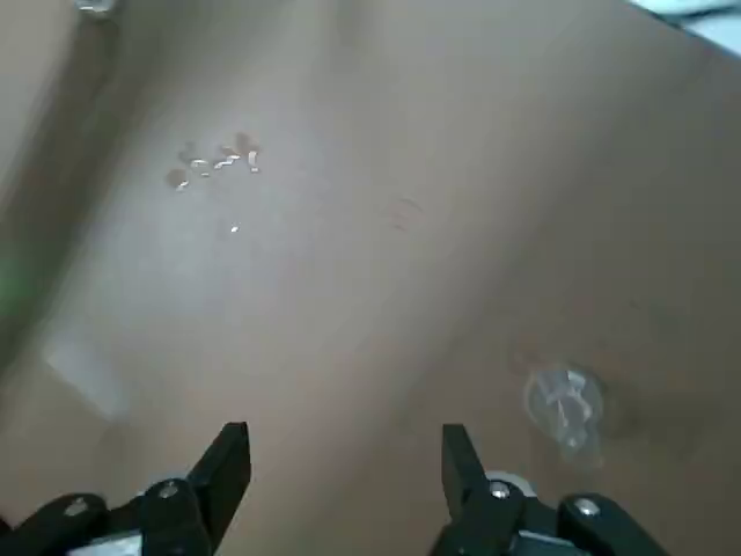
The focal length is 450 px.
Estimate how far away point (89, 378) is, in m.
0.718
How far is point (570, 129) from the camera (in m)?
0.508
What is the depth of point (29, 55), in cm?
71.0
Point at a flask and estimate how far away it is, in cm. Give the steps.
Position in the image: (564, 407)
Opposite edges: (563, 364), (563, 456)
Apparent size = 456 − 364 = 92 px
Physical size ≈ 11.2 cm
Distance = focal length × physical size ÷ apparent size = 450 × 11.2 ÷ 92 = 54.8 cm
